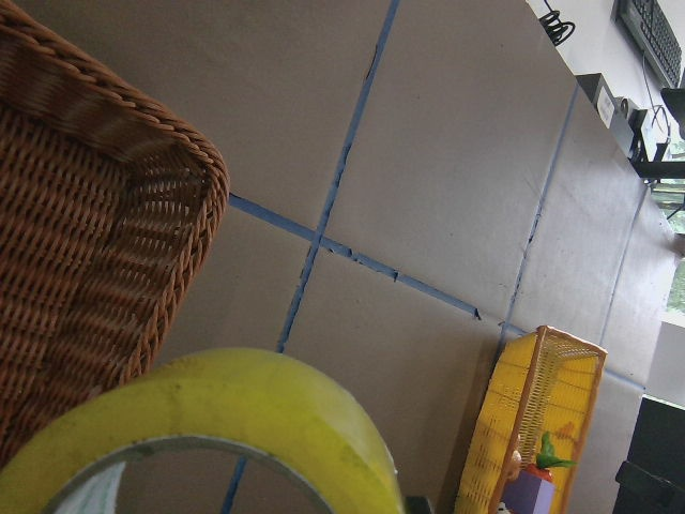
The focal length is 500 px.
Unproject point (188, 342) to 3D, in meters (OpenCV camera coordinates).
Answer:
(-0.123, 0.065, 0.397)

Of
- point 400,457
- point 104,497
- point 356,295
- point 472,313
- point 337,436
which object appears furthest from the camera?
point 472,313

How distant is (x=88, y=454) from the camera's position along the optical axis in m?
0.117

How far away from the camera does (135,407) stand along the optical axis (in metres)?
0.118

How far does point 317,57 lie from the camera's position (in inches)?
17.33

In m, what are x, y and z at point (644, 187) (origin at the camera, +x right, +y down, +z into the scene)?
(0.656, -0.157, 1.080)

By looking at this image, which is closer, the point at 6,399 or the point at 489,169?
the point at 6,399

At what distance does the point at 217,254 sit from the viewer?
0.403m

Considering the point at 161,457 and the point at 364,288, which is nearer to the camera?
the point at 161,457

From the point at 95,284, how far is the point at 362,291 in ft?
0.885

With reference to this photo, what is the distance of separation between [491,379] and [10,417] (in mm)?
602

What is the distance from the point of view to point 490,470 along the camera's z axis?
0.677m

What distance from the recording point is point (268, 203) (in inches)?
16.88

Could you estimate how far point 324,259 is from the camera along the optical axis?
1.583 ft

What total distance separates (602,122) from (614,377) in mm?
589

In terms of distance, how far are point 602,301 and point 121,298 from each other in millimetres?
958

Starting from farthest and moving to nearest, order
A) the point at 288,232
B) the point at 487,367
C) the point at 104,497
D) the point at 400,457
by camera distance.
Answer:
the point at 487,367, the point at 400,457, the point at 288,232, the point at 104,497

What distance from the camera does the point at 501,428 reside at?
2.250ft

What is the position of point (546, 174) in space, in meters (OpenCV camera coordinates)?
(0.311, -0.131, 0.761)

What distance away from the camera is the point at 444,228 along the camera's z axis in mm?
606

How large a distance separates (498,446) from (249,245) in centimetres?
47.1

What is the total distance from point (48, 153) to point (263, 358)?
0.806 ft

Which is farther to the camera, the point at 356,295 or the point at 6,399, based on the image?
the point at 356,295
